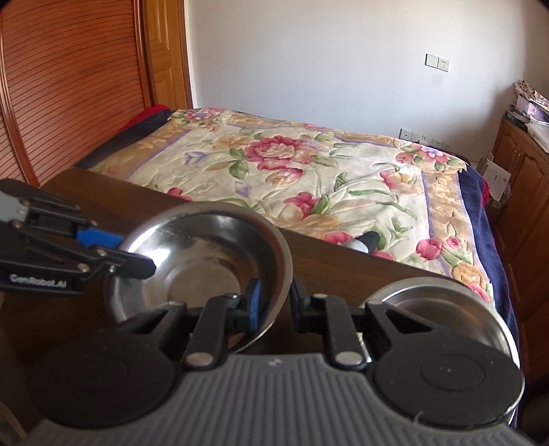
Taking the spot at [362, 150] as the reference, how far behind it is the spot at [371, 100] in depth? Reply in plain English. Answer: Depth-wise, the spot at [371, 100] exceeds the spot at [362, 150] by 0.591 m.
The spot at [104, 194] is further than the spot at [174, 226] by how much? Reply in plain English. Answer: How much farther the spot at [104, 194] is than the spot at [174, 226] from the camera: 0.120 m.
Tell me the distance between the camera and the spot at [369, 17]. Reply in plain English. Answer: Along the camera's viewing axis, the spot at [369, 17] is 1.145 m out.
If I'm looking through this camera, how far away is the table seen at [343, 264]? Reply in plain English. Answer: The camera sees the table seen at [343, 264] at a depth of 0.207 m.
